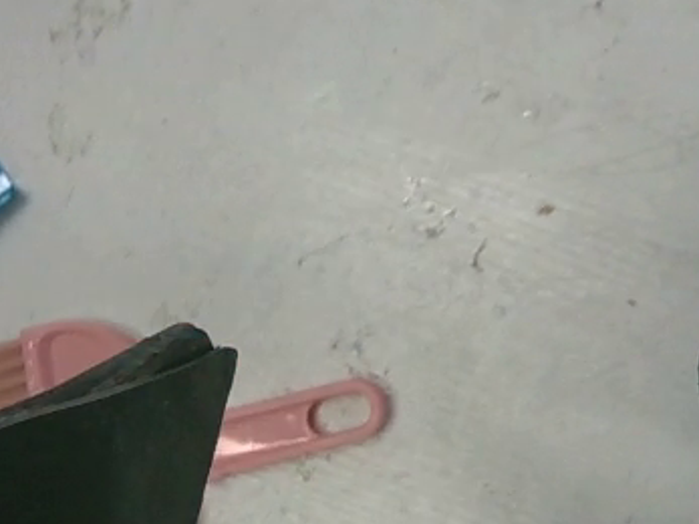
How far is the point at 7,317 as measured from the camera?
36.6 cm

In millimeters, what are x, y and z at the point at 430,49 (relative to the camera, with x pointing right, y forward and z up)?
(30, 316, 77)

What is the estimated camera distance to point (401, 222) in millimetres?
312

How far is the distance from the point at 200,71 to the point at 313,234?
3.21 inches

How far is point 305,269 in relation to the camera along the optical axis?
0.32 m

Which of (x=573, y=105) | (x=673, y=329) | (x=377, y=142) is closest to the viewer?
(x=673, y=329)

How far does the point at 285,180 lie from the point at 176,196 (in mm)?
45

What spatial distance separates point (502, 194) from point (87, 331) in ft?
0.55

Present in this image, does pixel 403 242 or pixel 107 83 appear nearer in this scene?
pixel 403 242

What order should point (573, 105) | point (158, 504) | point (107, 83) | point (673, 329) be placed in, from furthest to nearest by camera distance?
point (107, 83)
point (573, 105)
point (673, 329)
point (158, 504)

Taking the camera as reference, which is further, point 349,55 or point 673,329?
point 349,55

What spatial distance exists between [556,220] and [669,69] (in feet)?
0.21

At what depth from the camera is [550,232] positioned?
0.29 metres

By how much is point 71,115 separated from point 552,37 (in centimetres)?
19.4

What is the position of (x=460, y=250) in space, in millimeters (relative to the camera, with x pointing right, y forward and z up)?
(39, 304, 4)

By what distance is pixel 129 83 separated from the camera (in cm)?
35.8

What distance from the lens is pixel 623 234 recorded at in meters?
0.28

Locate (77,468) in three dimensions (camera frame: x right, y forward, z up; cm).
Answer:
(-2.9, 10.0, -2.2)

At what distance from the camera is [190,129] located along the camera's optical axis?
347 millimetres

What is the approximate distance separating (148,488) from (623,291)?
201 mm

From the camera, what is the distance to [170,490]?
0.13m

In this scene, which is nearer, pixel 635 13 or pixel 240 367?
pixel 635 13

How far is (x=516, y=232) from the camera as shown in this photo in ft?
0.97
